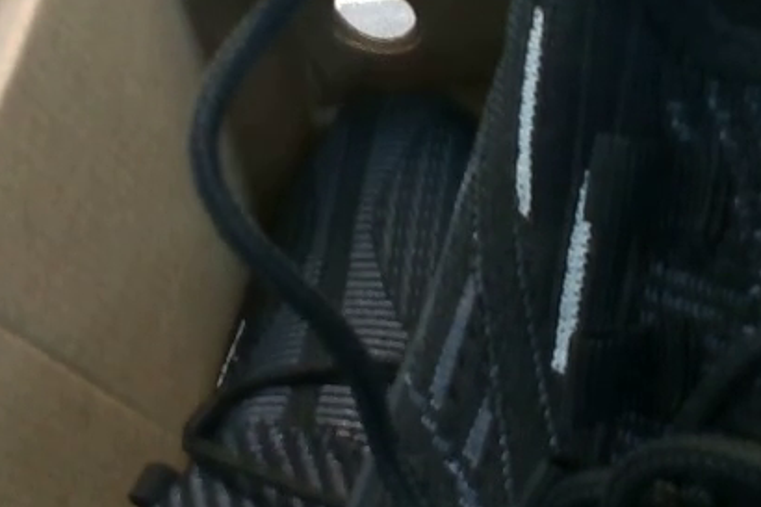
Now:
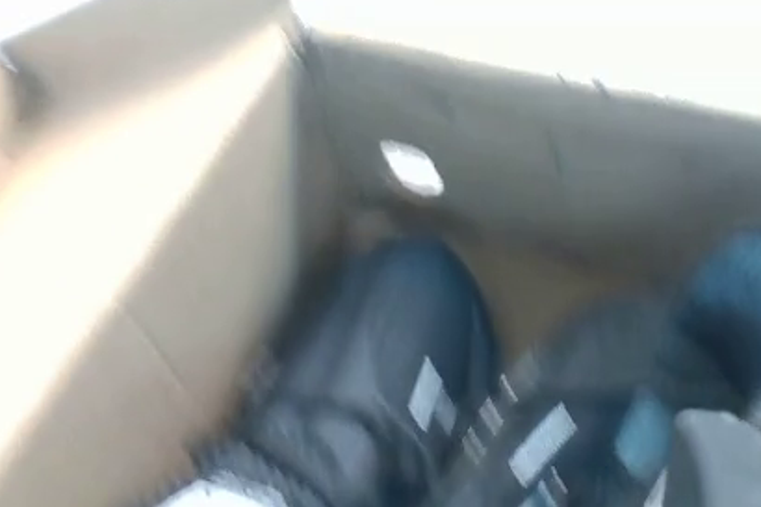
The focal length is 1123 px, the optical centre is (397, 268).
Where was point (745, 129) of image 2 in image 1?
out of view
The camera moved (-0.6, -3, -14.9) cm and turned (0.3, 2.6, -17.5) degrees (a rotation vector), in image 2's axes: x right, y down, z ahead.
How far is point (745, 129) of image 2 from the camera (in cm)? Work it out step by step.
In image 1: out of view, so can't triangulate
Depth by eye ≈ 36.2 cm
